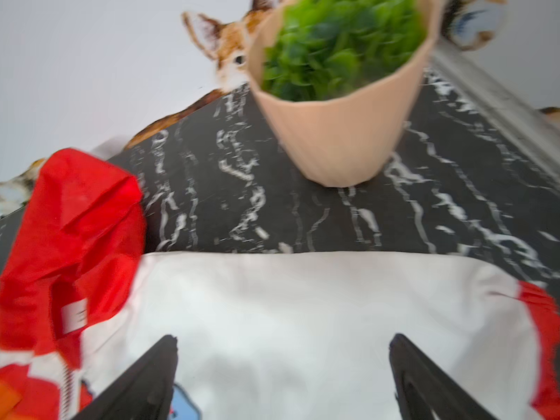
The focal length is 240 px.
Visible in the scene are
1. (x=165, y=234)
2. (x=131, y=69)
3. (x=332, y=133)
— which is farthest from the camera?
(x=131, y=69)

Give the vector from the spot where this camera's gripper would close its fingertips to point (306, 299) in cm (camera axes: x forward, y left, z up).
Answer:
(12.1, -2.1, -2.5)

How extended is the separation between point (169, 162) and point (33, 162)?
0.293 m

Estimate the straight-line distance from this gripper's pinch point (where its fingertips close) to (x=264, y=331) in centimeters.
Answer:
13.2

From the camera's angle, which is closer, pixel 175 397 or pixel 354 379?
pixel 175 397

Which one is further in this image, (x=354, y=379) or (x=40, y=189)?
(x=40, y=189)

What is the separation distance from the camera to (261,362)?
0.205 meters

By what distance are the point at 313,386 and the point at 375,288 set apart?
91 mm

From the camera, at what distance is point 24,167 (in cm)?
44.6

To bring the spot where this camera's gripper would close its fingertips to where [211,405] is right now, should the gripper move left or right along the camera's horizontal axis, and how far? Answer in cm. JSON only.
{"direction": "left", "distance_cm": 6.0}

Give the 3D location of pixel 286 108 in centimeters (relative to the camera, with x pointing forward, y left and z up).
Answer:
(16.7, -0.5, 6.7)

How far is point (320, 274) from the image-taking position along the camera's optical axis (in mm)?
219

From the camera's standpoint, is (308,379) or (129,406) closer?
(129,406)

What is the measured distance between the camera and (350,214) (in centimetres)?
24.0

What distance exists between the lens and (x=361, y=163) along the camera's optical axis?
0.673 feet

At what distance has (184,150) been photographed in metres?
0.367

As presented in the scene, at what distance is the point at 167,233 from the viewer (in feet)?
1.016

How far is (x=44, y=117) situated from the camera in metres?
0.389

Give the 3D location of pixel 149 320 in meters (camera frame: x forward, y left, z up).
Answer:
(0.247, 0.136, -0.108)

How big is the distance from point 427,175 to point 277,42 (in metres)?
0.182

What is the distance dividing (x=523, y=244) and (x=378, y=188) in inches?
4.67

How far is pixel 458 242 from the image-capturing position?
19.8cm

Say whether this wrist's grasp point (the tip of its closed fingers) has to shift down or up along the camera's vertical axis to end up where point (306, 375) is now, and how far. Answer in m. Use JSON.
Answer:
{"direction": "down", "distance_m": 0.076}

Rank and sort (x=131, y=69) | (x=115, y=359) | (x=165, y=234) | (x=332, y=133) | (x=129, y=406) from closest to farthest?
(x=129, y=406)
(x=332, y=133)
(x=115, y=359)
(x=165, y=234)
(x=131, y=69)

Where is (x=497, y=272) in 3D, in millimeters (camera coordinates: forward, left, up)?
(181, -172, -46)

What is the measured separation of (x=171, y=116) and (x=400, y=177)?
1.269ft

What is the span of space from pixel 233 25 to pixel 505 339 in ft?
1.461
